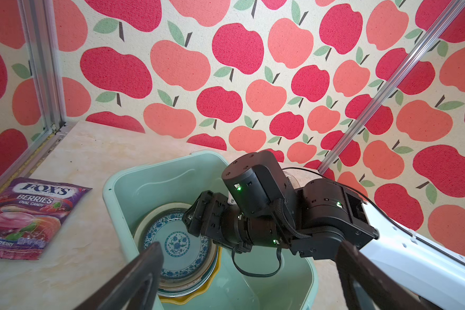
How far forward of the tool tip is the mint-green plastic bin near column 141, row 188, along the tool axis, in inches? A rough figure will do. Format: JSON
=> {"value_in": 9}
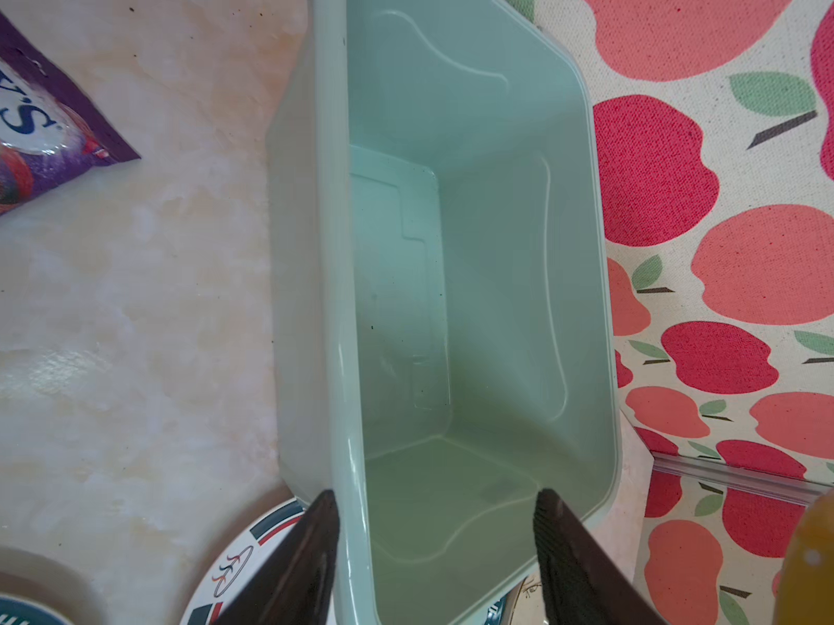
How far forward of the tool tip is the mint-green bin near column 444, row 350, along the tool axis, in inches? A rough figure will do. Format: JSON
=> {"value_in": 12}
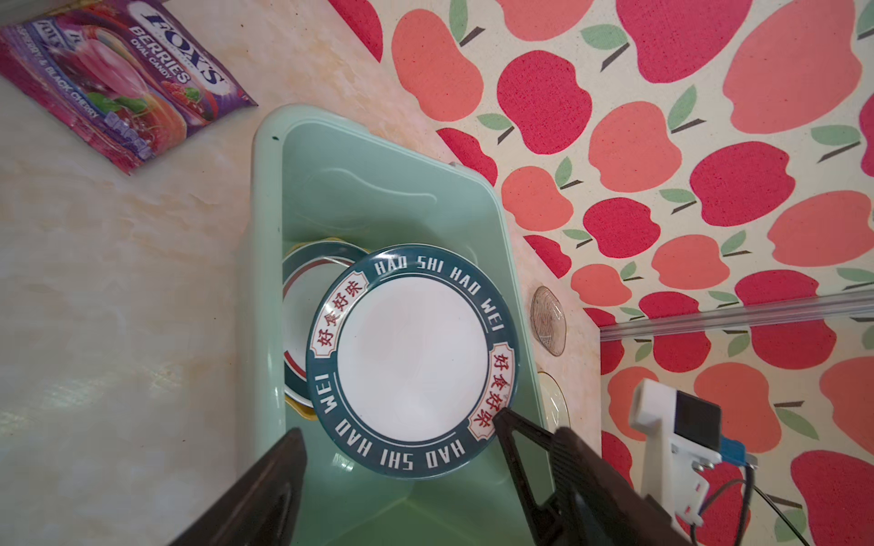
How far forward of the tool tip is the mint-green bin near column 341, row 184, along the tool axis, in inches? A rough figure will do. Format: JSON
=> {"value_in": 9}
